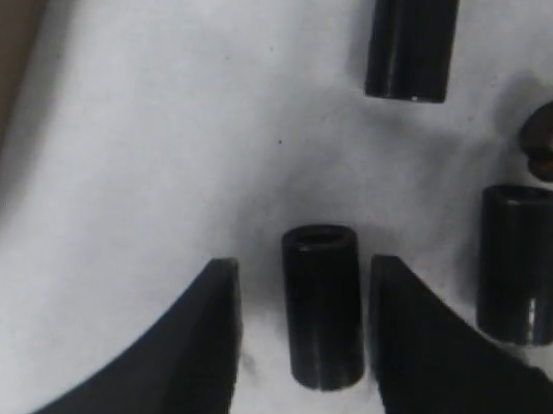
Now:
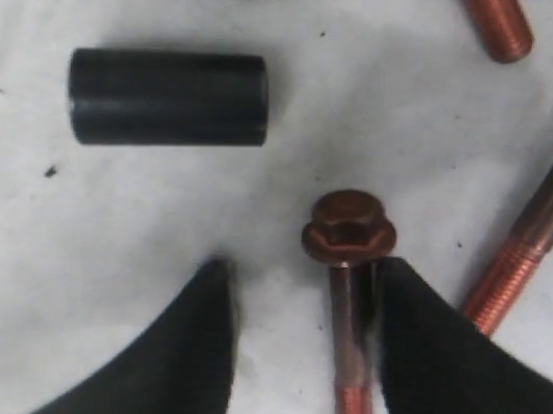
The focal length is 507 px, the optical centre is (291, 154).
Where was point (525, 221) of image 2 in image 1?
out of view
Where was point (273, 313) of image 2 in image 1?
out of view
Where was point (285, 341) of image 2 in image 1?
out of view
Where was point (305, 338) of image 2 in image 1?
out of view
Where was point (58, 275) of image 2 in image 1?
out of view
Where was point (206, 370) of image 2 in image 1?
on the gripper
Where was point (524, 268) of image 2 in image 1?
out of view
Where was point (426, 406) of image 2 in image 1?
on the gripper
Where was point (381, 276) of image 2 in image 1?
on the gripper
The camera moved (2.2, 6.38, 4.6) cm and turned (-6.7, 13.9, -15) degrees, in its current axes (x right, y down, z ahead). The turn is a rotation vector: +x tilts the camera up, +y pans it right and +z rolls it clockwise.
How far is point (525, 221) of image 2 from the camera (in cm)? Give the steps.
Match in image 1: out of view, so can't triangulate
Depth by eye ≈ 11.8 cm
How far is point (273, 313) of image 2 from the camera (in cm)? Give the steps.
Match in image 1: out of view, so can't triangulate
Depth by eye ≈ 12.1 cm
